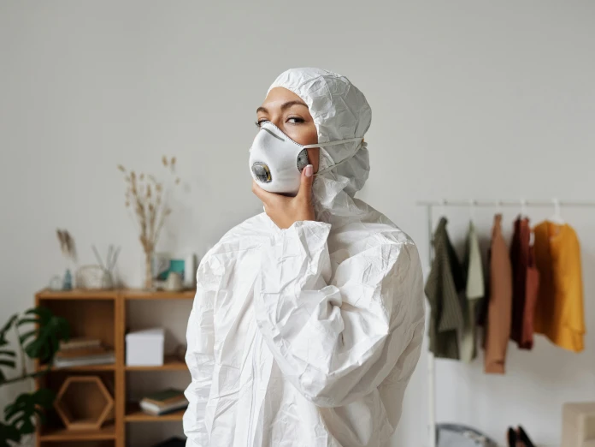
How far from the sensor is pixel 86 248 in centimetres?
323

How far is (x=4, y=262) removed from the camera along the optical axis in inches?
126

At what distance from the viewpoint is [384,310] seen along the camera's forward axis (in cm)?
104

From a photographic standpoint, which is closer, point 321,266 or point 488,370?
point 321,266

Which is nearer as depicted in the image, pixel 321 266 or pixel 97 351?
pixel 321 266

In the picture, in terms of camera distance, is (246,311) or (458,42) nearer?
(246,311)

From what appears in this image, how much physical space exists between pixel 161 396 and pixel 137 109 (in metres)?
1.57

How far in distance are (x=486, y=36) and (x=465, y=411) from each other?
2.20 meters

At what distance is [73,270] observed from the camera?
10.6 ft

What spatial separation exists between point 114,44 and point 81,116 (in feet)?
1.45

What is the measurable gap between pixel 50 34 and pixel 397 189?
213 cm

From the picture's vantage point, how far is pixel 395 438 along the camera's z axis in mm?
3428

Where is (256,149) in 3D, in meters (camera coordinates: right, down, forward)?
(-0.09, -0.16, 1.24)

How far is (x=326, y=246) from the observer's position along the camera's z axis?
1113 millimetres

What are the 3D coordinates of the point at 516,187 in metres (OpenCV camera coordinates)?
(1.29, -0.21, 3.45)

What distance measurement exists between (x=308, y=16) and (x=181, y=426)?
2.42 m

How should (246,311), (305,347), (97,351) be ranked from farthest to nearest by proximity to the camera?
1. (97,351)
2. (246,311)
3. (305,347)

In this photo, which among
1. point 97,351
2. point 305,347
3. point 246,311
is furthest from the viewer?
point 97,351

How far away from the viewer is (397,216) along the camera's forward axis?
340 centimetres

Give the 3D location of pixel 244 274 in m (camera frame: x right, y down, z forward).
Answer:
(-0.12, 0.11, 1.27)

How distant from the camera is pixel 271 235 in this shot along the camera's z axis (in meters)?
1.29

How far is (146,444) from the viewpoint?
3246 millimetres

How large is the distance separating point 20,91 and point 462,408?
10.1 feet
